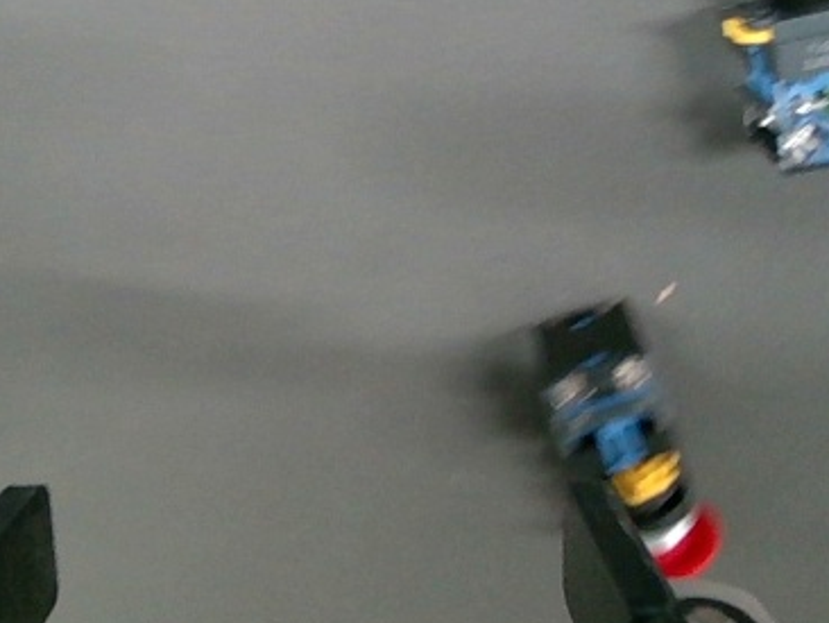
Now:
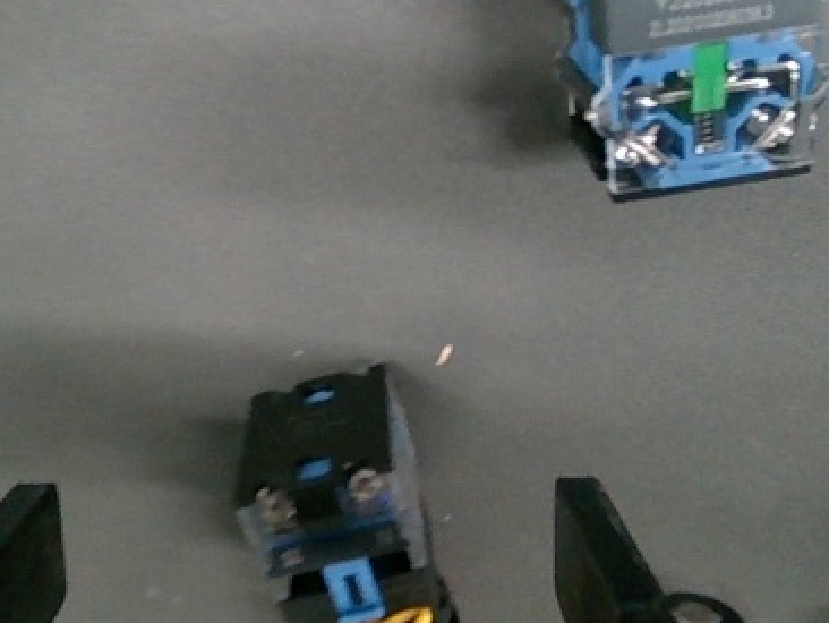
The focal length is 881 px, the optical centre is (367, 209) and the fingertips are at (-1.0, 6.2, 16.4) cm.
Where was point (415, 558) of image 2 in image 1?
[658, 425]
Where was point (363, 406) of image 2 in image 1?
[612, 327]
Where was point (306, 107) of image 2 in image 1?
[564, 130]
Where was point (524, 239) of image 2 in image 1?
[720, 207]
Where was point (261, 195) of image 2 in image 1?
[534, 191]
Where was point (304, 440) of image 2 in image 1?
[582, 344]
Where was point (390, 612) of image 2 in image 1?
[643, 461]
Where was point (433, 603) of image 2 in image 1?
[676, 454]
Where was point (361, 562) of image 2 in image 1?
[621, 427]
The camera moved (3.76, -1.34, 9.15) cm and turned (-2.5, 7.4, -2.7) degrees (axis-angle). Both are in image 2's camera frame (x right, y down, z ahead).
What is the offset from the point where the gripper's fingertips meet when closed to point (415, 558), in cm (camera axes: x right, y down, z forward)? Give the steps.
Same point in image 1: (658, 425)
Lens distortion: small
Corrected for the turn = (658, 425) rotated by (2.5, -7.4, 2.7) degrees = (525, 389)
Disparity in y = 389 - 558 = -169 px
Pixels from centre = 389 - 209 = 180 px
Depth = (focal length * move down - pixels from centre * move ahead) / disparity = (881 * (-1.34) - 180 * 9.15) / (-169) = (-1180.54 - 1647) / (-169) = -2827.54 / (-169) = 16.7 cm
Right of the camera = (x - centre x) * depth / focal length = (415 - 367) * 16.7 / 881 = 0.9 cm
Down from the camera = (y - centre y) * depth / focal length = (558 - 209) * 16.7 / 881 = 6.6 cm
Offset = (right, down, depth) - fingertips = (0.9, 6.6, 16.7) - (-1.0, 6.2, 16.4) = (1.9, 0.4, 0.3) cm
Between the fingers? yes
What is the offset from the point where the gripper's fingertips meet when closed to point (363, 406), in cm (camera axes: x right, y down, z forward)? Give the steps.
Same point in image 1: (612, 327)
Lens distortion: small
Corrected for the turn = (612, 327) rotated by (2.5, -7.4, 2.7) degrees = (487, 294)
Disparity in x = 487 - 363 = 124 px
Pixels from centre = 487 - 367 = 120 px
Depth = (focal length * move right - pixels from centre * move ahead) / disparity = (881 * 3.76 - 120 * 9.15) / 124 = (3312.56 - 1098) / 124 = 2214.56 / 124 = 17.9 cm
Right of the camera = (x - centre x) * depth / focal length = (363 - 367) * 17.9 / 881 = -0.1 cm
Down from the camera = (y - centre y) * depth / focal length = (406 - 209) * 17.9 / 881 = 4.0 cm
Offset = (right, down, depth) - fingertips = (-0.1, 4.0, 17.9) - (-1.0, 6.2, 16.4) = (0.9, -2.2, 1.5) cm
Between the fingers? no
